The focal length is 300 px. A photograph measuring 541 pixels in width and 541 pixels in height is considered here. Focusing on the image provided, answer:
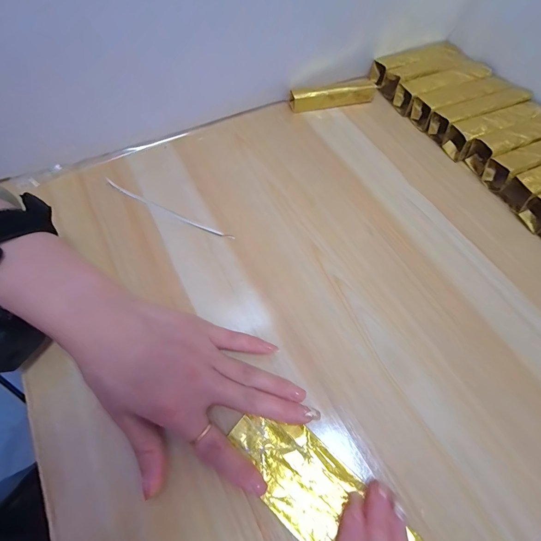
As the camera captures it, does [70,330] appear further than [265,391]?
No

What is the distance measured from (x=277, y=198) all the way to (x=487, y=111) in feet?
0.91

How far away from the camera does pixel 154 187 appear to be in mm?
302

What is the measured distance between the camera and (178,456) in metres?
0.19

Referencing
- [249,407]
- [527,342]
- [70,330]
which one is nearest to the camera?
[70,330]

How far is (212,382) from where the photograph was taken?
0.652ft

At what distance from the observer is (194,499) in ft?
0.61

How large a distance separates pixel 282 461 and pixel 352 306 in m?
0.13

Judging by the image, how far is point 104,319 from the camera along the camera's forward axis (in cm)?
19.2

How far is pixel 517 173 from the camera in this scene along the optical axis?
30.5 cm

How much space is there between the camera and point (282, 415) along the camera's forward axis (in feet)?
0.68

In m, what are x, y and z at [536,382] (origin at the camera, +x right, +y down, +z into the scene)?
(0.212, 0.089, 0.237)

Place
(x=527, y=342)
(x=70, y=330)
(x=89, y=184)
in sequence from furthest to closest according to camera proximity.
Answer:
(x=89, y=184) → (x=527, y=342) → (x=70, y=330)

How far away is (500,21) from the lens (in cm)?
42.0

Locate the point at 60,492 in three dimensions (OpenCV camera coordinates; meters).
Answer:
(-0.129, 0.136, 0.182)

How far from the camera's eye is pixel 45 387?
0.21m

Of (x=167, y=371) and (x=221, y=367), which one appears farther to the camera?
(x=221, y=367)

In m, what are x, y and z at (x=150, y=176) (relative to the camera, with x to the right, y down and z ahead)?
(-0.125, -0.098, 0.309)

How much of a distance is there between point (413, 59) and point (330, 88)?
12.9 centimetres

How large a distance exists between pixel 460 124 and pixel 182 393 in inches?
15.54

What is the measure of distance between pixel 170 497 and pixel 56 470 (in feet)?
0.24

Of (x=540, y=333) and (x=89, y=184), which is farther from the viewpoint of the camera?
(x=89, y=184)

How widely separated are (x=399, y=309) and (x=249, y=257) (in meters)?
0.14
